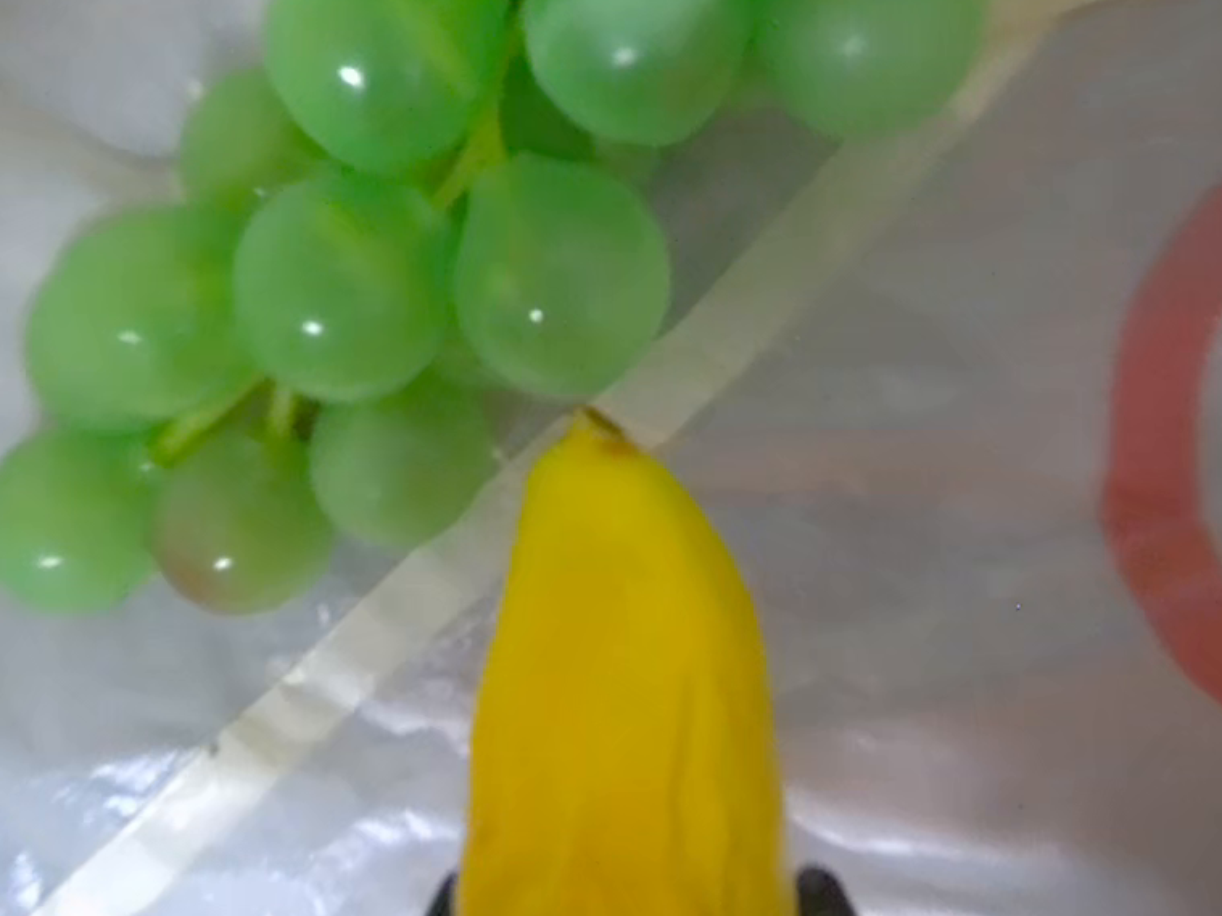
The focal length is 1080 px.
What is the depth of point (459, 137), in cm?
9.7
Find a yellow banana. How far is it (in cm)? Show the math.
Location: (623, 874)
Edge pixels: (464, 850), (782, 837)
Size in pixels = √((782 − 464)² + (850 − 837)²) = 318 px
Physical size ≈ 2.1 cm
Depth = focal length × physical size ÷ size in pixels = 1080 × 2.1 ÷ 318 = 7.1 cm
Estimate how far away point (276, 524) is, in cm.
10.9
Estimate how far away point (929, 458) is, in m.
0.116
